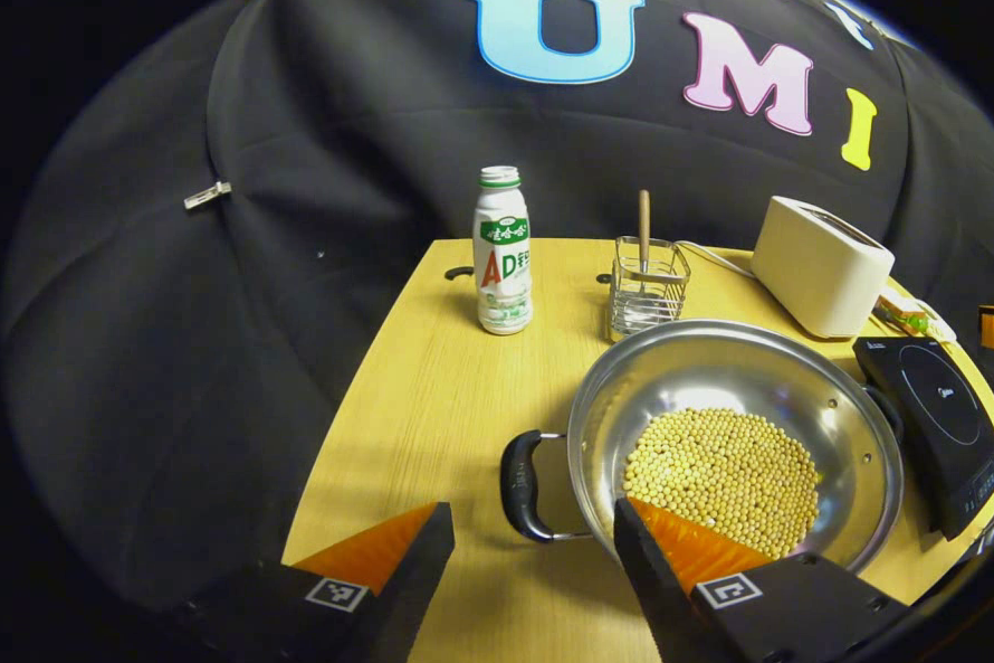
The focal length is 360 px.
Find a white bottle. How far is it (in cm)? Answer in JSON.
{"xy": [498, 221], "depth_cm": 31.6}
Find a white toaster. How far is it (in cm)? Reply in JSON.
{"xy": [821, 263], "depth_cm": 35.0}
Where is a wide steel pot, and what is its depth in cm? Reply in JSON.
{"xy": [691, 363], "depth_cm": 28.8}
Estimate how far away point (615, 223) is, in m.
0.670
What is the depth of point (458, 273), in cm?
51.7
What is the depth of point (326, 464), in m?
0.248
